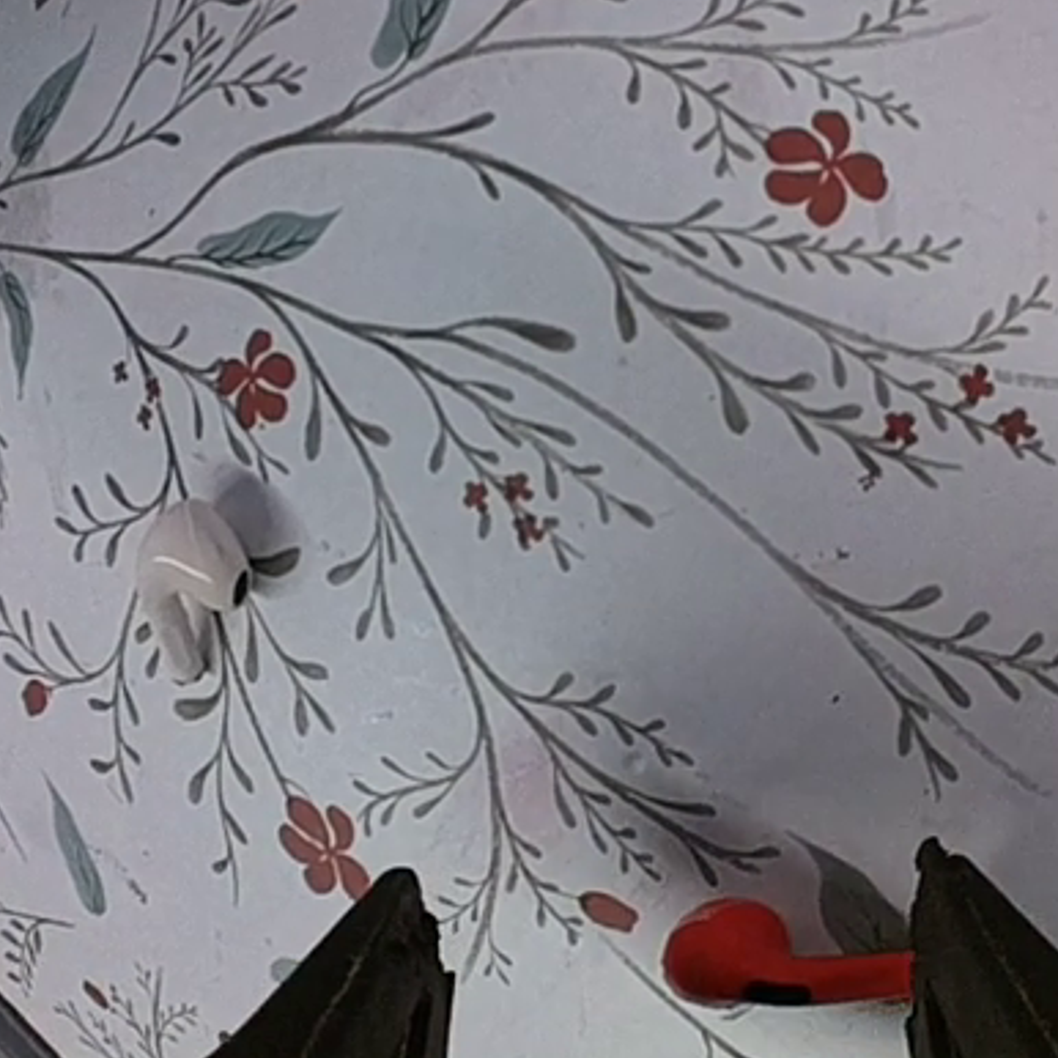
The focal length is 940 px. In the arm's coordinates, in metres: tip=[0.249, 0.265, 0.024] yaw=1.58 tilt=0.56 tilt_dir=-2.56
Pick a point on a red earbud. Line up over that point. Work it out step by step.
Red earbud: at (727, 952)
Spot straight below the gripper: (717, 846)
Error right in the picture ≈ 0.003 m
Error up in the picture ≈ -0.013 m
Picture right, in the arm's axes = (cos(yaw), sin(yaw)) = (cos(1.58), sin(1.58)) = (-0.009, 1.000)
Picture up, in the arm's axes = (-sin(yaw), cos(yaw)) = (-1.000, -0.009)
Move = error right × picture right + error up × picture up = 0.003 × (-0.009, 1.000) + (-0.013) × (-1.000, -0.009) = (0.013, 0.003) m
Target = tip + move = (0.249, 0.265) + (0.013, 0.003) = (0.262, 0.268) m
Distance to move = √(0.013² + 0.003²) = 0.013 m
Lined up already (within 0.02 m)? 0.013 < 0.02, so yes
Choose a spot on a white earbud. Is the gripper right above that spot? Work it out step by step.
White earbud: at (193, 574)
Spot straight below the gripper: (717, 846)
Error right in the picture ≈ -0.074 m
Error up in the picture ≈ 0.034 m
Picture right, in the arm's axes = (cos(yaw), sin(yaw)) = (cos(1.58), sin(1.58)) = (-0.009, 1.000)
Picture up, in the arm's axes = (-sin(yaw), cos(yaw)) = (-1.000, -0.009)
Move = error right × picture right + error up × picture up = -0.074 × (-0.009, 1.000) + 0.034 × (-1.000, -0.009) = (-0.033, -0.074) m
Target = tip + move = (0.249, 0.265) + (-0.033, -0.074) = (0.216, 0.191) m
Distance to move = √((-0.033)² + (-0.074)²) = 0.081 m
Lined up (within 0.02 m)? 0.081 ≥ 0.02, so no
